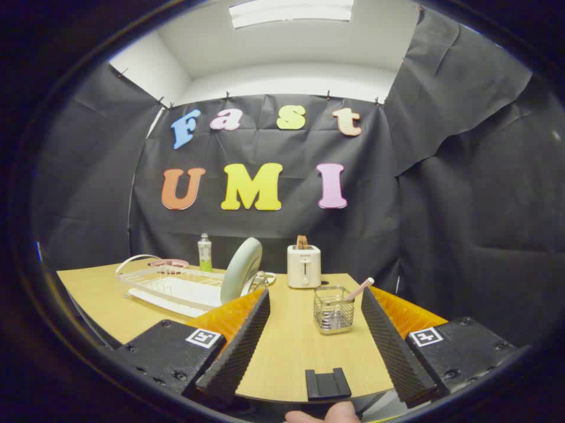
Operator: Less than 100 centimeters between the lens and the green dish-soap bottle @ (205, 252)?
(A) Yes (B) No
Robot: A
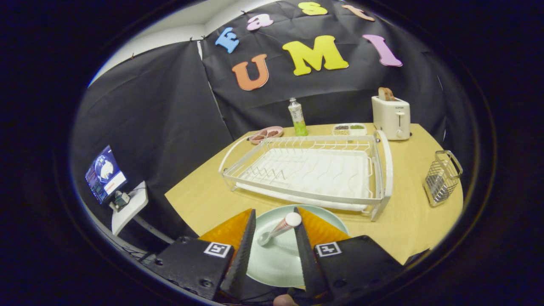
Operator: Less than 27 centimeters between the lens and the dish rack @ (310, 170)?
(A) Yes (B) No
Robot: B
